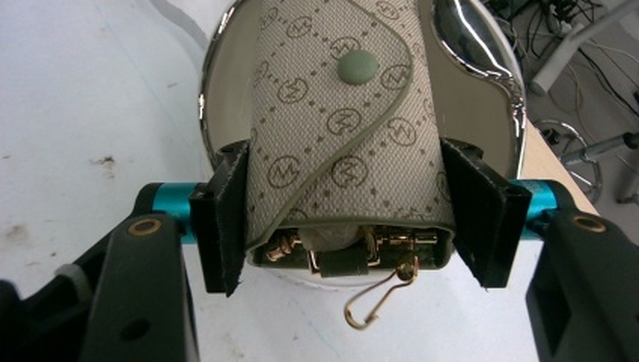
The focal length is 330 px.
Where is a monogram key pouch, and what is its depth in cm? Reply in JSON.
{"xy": [347, 142], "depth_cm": 8.9}
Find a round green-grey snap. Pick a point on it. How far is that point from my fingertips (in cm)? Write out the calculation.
Where the fingertips would meet: pixel (344, 199), depth ≈ 11.2 cm
Round green-grey snap: pixel (357, 68), depth ≈ 9.4 cm
Ahead = object depth − fingertip depth = 9.4 − 11.2 = -1.8 cm
Right of the fingertips ≈ 0.2 cm
Down from the fingertips ≈ -3.9 cm
Straight-line distance = √(ahead² + right² + down²) = √((-1.8)² + 0.2² + (-3.9)²) = 4.3 cm
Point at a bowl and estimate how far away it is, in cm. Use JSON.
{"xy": [481, 83], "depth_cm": 11.9}
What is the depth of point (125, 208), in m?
0.169
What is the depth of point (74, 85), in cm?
17.9
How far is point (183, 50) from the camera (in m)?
0.204
